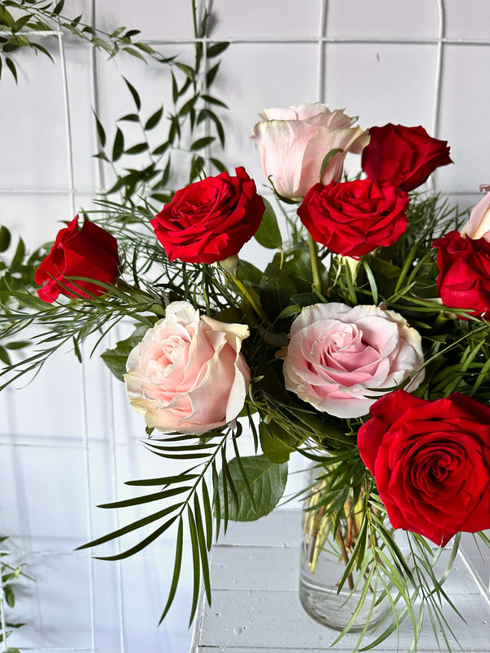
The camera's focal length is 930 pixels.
Input: Planning a pinch grasp on the rose bud at column 305, row 146: how wide is it in m?
Output: 0.078 meters
Input: Estimate the red rose at column 210, row 219's real width, not how big it looks in the image. In m, please.
Output: 0.075 meters
Input: would the rose bloom at column 349, row 356 be more than 0.2 meters across
True or false?
Output: false
